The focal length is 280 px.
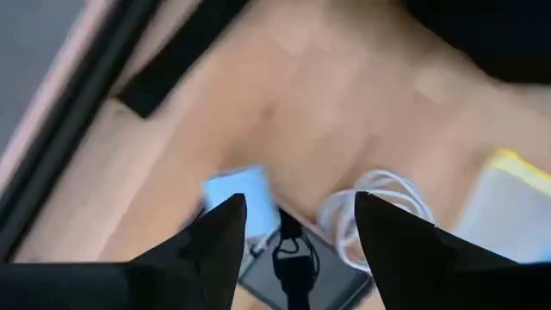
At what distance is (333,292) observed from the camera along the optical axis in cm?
23.0

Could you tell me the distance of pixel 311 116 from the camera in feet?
0.694

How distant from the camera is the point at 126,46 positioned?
0.193 metres

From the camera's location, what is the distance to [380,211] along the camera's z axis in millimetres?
87

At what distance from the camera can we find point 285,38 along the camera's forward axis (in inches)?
7.96

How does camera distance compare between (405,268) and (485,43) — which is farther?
(485,43)

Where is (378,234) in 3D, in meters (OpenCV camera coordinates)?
(0.031, 0.024, 0.087)

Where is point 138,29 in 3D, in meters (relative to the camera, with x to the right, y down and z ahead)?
(-0.098, -0.089, 0.193)

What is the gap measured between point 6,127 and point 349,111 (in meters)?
0.249

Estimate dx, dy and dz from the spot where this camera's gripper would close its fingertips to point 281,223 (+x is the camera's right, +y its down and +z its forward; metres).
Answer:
(-0.007, 0.032, 0.109)

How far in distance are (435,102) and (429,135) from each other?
1.01 inches

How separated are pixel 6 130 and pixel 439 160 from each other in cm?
32.5

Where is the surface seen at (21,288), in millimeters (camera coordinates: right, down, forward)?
(-33, 17, 35)

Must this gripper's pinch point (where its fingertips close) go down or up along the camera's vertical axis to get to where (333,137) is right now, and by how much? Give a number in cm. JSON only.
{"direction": "up", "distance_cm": 3.5}

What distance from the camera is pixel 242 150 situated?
8.37 inches

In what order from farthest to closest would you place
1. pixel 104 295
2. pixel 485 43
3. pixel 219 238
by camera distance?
pixel 485 43
pixel 219 238
pixel 104 295

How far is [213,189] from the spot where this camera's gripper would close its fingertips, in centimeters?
8.7

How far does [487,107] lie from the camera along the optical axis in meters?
0.217

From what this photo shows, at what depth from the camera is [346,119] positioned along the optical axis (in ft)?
0.700

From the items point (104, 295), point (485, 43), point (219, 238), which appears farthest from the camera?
point (485, 43)

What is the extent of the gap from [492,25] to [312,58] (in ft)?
0.376

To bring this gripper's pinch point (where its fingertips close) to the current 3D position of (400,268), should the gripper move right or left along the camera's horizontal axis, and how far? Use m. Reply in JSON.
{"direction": "right", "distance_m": 0.023}

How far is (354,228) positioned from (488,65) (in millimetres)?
159

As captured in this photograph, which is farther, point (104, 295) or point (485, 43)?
point (485, 43)

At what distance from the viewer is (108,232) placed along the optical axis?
0.216 metres
